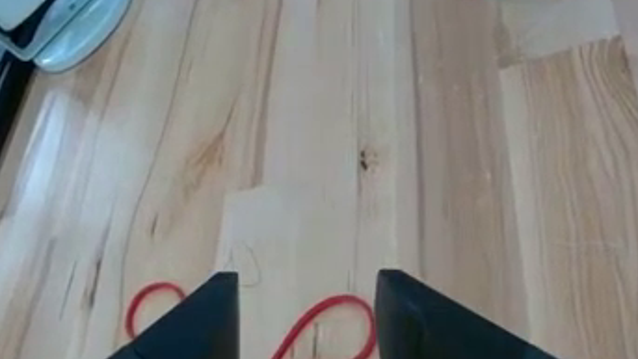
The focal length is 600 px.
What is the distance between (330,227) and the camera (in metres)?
0.253

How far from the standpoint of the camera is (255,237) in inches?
10.63

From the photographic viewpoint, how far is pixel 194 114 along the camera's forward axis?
33.8cm

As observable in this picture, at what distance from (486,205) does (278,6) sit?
0.188 meters

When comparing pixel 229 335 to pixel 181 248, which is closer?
pixel 229 335

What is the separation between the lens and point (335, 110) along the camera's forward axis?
0.285 metres

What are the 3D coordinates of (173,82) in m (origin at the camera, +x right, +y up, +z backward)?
(-0.090, 0.060, -0.366)

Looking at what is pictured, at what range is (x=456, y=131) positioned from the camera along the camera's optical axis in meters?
0.247

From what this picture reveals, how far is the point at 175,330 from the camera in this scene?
0.257ft

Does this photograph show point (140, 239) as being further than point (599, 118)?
Yes

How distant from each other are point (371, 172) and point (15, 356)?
21.7 centimetres

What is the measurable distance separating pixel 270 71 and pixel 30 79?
260 mm

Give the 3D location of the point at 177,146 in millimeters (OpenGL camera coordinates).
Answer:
(-80, 19, -332)

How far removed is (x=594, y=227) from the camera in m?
0.202

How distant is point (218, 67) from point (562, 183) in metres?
0.207

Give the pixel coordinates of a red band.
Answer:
(291, 346)

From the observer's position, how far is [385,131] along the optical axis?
264mm

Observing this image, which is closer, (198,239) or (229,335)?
(229,335)
